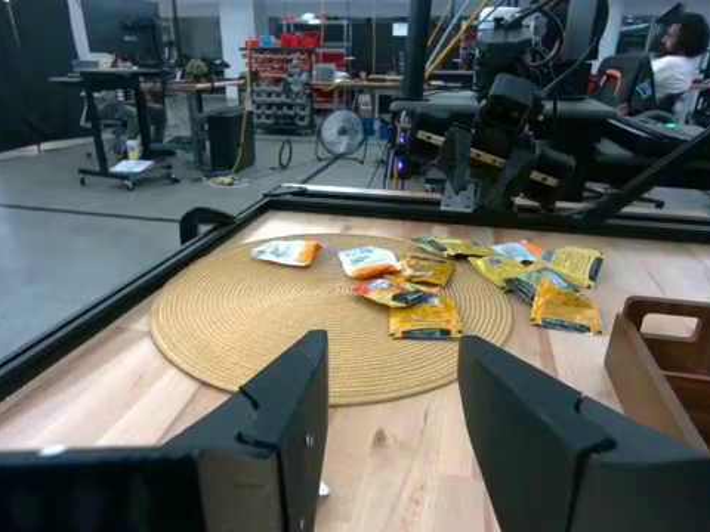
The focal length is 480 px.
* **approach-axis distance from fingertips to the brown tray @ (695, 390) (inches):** 6.8
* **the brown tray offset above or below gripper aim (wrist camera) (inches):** down by 5.0
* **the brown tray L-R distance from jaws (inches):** right by 8.4
